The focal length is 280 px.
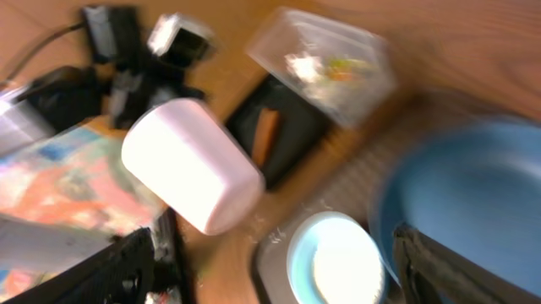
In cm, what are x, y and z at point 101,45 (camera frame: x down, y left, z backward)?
(-11.4, 18.0, -29.4)

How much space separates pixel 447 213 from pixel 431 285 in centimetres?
29.5

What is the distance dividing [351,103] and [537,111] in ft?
0.712

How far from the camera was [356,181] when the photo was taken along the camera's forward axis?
1.336 feet

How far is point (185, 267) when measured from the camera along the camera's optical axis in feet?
1.914

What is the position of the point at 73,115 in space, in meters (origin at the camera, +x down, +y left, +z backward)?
(-0.040, 0.220, -0.309)

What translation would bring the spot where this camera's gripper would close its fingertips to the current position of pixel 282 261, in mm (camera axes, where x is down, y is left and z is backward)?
(139, -24, -335)

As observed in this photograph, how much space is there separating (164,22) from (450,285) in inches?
11.75

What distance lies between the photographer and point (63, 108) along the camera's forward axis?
30.2 cm

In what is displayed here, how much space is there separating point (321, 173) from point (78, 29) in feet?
1.243

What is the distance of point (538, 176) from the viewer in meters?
0.270

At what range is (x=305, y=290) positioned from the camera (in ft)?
1.167

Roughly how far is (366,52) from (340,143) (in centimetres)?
14.8

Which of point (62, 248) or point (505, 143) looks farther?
point (62, 248)

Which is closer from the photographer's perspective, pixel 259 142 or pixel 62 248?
pixel 62 248

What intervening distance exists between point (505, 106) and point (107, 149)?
111.7 cm

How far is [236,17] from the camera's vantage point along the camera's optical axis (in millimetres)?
879

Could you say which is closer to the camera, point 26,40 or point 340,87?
point 340,87

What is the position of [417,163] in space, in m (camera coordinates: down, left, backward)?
(0.016, -0.183, -0.334)

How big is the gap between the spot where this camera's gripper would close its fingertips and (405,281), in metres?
0.044

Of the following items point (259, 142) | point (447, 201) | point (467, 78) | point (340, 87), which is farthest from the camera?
point (259, 142)

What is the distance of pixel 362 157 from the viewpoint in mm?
420

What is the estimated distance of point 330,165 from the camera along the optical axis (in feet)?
1.489

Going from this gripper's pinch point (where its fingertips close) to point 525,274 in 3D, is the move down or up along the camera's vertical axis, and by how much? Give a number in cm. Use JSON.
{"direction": "down", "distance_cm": 7.9}

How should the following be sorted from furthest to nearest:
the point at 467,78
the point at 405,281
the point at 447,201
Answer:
the point at 467,78
the point at 447,201
the point at 405,281

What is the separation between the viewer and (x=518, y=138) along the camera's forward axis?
10.71 inches

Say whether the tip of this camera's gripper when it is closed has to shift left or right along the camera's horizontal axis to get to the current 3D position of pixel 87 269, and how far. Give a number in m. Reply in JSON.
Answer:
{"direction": "left", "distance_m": 0.045}
